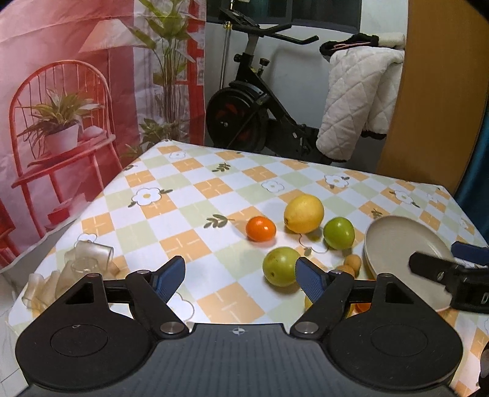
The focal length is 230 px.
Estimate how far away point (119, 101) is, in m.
0.725
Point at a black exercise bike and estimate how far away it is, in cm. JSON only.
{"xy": [254, 101], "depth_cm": 114.3}
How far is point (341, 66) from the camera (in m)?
0.721
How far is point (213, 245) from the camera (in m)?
0.310
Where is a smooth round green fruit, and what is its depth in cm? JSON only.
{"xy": [280, 266], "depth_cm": 24.2}
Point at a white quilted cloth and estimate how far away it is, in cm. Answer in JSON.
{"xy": [354, 101], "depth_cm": 70.0}
